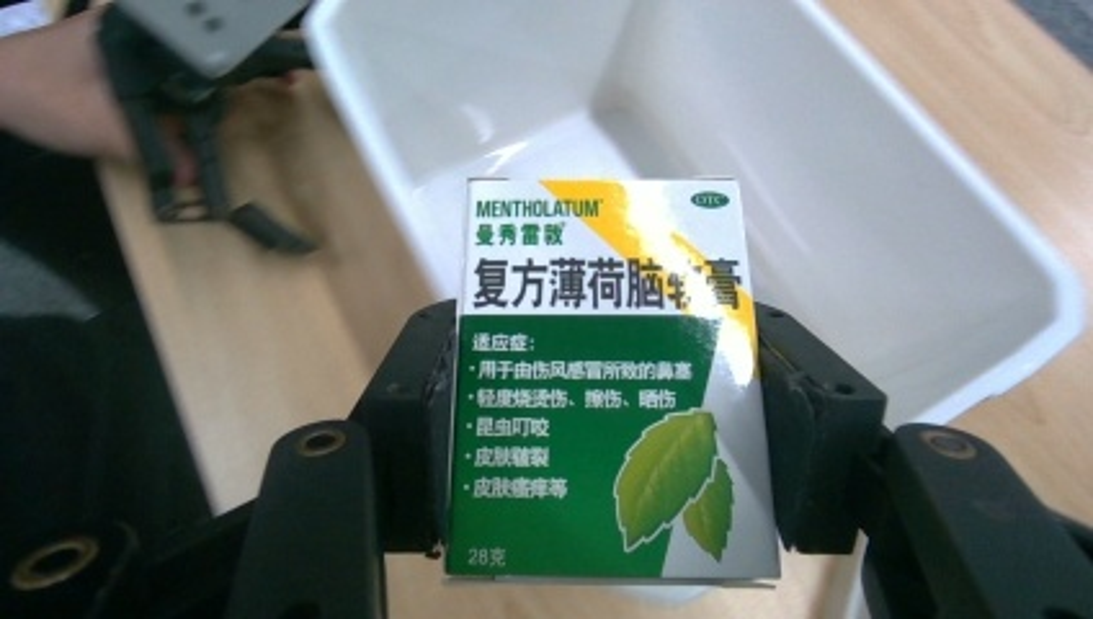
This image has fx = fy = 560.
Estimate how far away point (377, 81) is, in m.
0.256
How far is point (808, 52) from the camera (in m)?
0.235
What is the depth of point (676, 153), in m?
0.339
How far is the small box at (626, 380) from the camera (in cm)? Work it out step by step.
Real size ≈ 4.4 cm
Endpoints: (457, 380), (756, 380)
Size in pixels = 756 − 457 = 299 px
Distance = focal length × real size / size in pixels = 560 × 4.4 / 299 = 8.2 cm
